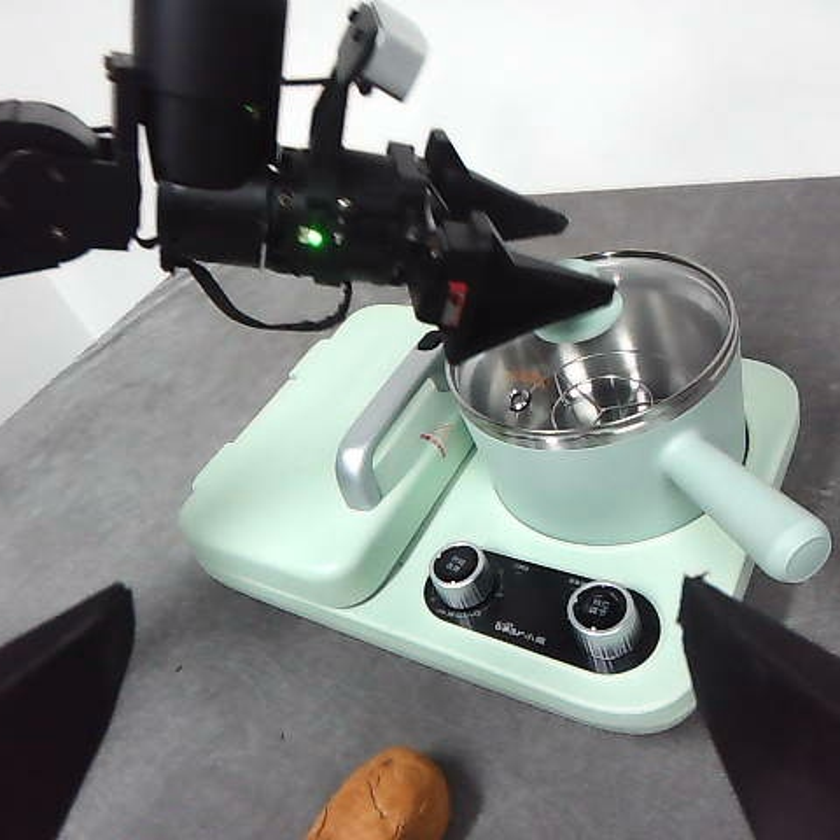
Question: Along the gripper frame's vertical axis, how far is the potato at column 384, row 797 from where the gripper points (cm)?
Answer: Down 24.1 cm

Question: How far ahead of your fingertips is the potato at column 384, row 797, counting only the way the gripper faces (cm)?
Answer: Approx. 18.9 cm

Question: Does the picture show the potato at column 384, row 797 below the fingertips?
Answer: Yes

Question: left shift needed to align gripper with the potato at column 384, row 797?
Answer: Yes

